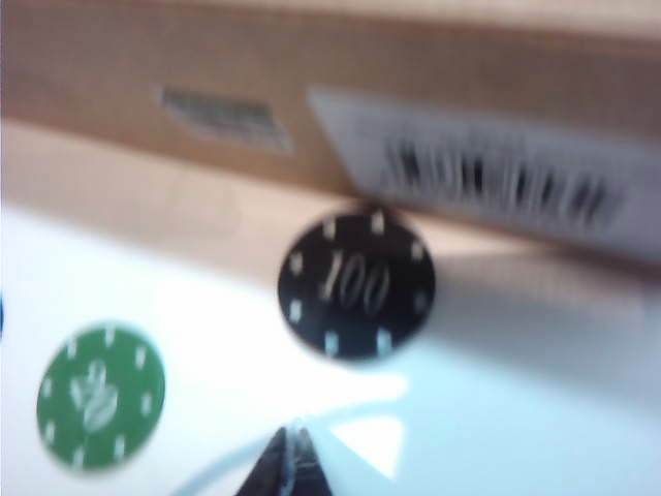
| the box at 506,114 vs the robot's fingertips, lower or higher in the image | higher |
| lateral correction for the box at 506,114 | right |
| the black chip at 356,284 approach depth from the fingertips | 2.9 centimetres |
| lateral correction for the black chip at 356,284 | right |
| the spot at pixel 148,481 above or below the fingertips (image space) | below |
